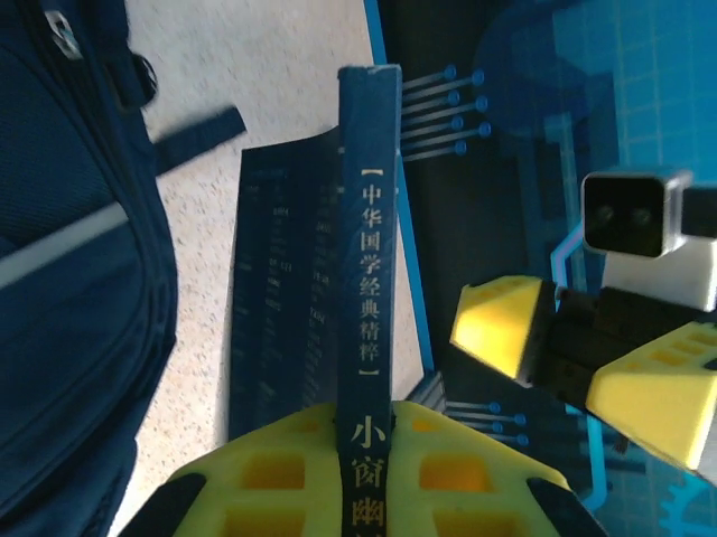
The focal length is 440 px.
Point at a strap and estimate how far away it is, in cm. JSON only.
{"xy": [197, 139], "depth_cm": 34.4}
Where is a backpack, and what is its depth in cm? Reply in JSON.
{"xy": [87, 271], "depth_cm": 20.5}
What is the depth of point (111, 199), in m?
0.219
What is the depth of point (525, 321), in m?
0.241
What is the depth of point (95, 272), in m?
0.209
